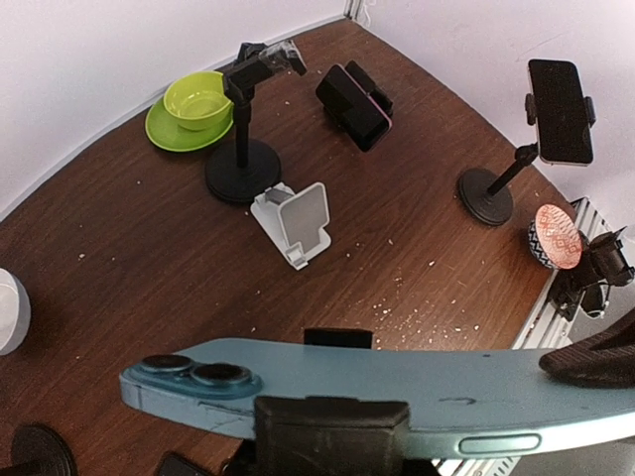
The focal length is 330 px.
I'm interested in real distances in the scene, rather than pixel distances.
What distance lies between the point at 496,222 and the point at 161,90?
636 mm

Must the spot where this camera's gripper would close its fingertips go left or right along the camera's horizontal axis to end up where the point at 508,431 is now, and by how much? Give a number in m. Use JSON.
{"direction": "right", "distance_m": 0.035}

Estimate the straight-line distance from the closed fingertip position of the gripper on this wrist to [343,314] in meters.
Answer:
0.332

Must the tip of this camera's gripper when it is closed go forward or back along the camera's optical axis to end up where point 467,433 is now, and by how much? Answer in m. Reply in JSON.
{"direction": "back", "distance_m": 0.039}

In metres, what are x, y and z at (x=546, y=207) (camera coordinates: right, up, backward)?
(0.378, 0.069, -0.489)

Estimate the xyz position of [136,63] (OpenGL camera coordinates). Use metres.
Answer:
(-0.317, 0.306, -0.436)

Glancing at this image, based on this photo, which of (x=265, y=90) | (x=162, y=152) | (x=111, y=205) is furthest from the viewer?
(x=265, y=90)

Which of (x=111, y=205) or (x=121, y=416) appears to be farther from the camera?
(x=111, y=205)

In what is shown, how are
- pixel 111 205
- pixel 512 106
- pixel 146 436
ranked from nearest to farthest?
1. pixel 146 436
2. pixel 111 205
3. pixel 512 106

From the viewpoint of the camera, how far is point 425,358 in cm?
10.4

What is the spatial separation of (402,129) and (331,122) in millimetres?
128

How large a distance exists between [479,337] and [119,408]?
0.497 m

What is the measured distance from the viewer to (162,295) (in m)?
0.391

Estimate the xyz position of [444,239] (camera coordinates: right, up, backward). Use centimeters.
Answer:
(17.9, 1.3, -48.9)

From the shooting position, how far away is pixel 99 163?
1.454ft

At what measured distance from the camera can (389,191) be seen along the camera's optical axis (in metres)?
0.504

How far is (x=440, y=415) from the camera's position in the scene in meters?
0.062

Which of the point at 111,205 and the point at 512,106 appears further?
the point at 512,106

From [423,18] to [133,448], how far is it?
0.947m

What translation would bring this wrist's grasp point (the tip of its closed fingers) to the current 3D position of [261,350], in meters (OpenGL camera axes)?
(-0.025, 0.015, -0.024)

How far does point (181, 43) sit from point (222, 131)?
19.9 cm

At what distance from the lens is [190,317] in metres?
0.388

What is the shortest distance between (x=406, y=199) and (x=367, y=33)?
1.520ft

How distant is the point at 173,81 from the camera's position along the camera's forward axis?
0.522 m

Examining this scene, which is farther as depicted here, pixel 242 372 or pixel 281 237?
pixel 281 237

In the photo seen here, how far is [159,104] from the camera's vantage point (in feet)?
1.571

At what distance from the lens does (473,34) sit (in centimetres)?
56.2
